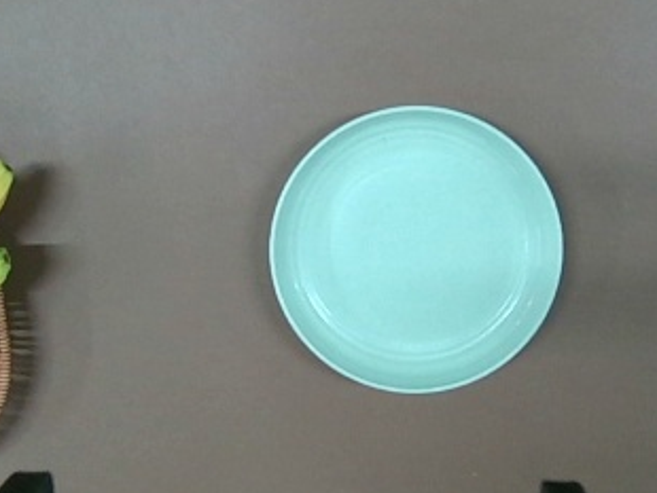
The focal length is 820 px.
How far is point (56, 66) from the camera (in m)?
0.570
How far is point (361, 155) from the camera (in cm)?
56.9
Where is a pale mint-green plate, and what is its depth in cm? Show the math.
Pixel: (416, 244)
Edges: (314, 351), (518, 148)
Apparent size = sqrt((518 - 314)^2 + (351 - 148)^2) = 288 px
True size: about 19.8 cm
Depth = focal length * true size / apparent size = 820 * 19.8 / 288 = 56.4 cm
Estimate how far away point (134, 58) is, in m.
0.569
